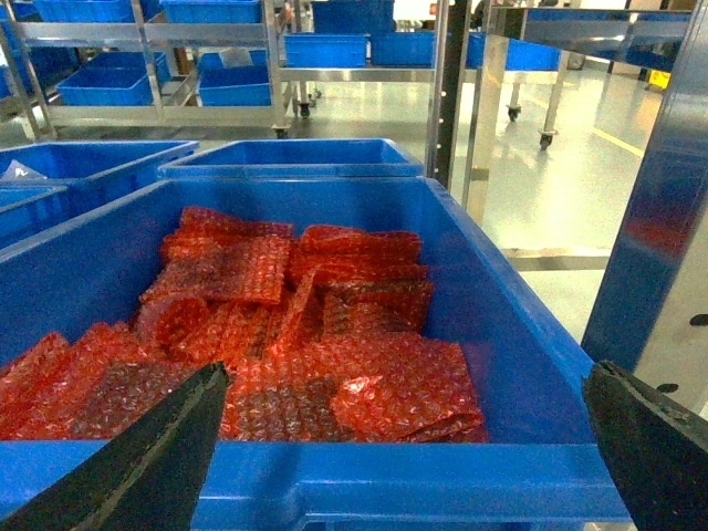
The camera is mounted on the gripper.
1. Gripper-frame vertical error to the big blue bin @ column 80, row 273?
down by 4.5 inches
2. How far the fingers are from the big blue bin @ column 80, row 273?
approx 14.3 inches
